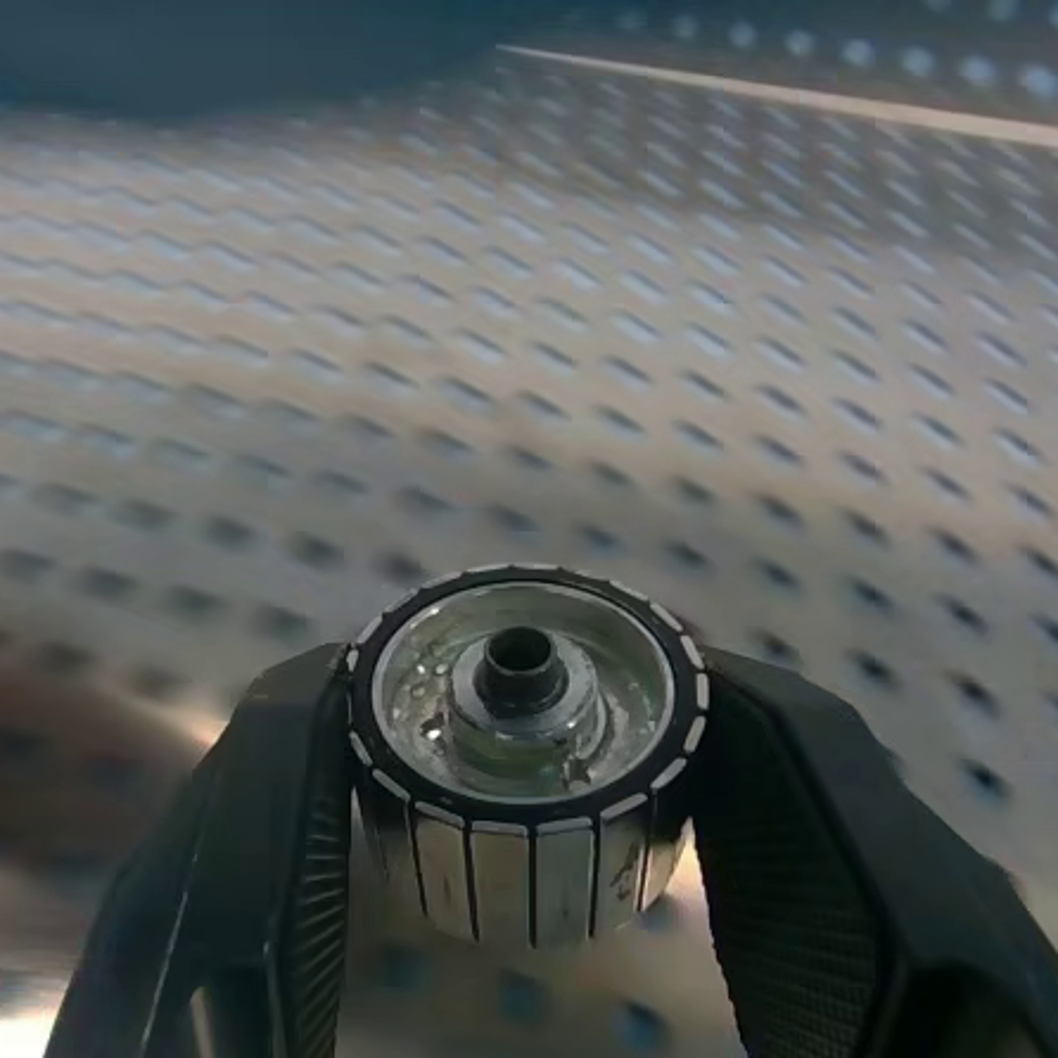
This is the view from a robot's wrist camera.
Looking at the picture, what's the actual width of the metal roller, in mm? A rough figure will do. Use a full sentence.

The physical width of the metal roller comes out to 30 mm.

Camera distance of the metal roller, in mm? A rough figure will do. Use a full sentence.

The image puts the metal roller at a depth of 86 mm.

